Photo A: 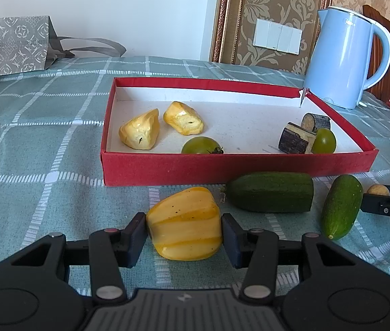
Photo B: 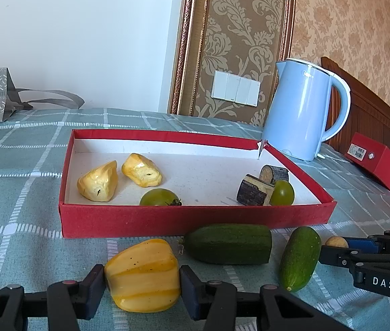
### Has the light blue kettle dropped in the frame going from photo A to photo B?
Yes

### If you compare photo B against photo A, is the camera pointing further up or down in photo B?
Up

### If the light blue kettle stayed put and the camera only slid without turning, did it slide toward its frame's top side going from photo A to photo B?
Yes

